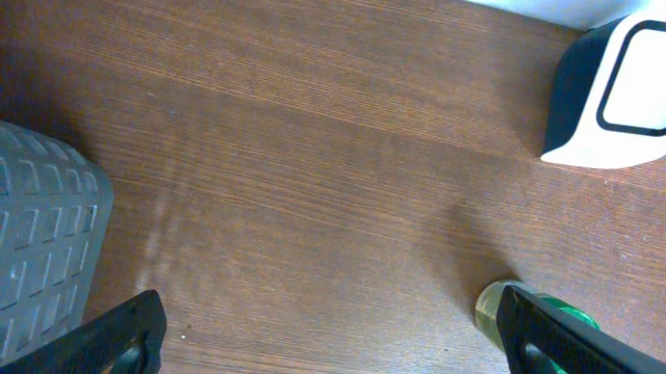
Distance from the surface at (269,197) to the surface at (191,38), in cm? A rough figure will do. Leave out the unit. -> 17
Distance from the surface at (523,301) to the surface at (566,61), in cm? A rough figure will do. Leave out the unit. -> 34
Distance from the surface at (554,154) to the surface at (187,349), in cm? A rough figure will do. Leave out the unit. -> 40
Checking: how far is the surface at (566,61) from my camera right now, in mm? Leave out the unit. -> 326
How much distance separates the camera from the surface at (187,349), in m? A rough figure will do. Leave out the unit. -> 0.33
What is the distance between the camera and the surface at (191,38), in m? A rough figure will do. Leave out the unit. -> 0.33
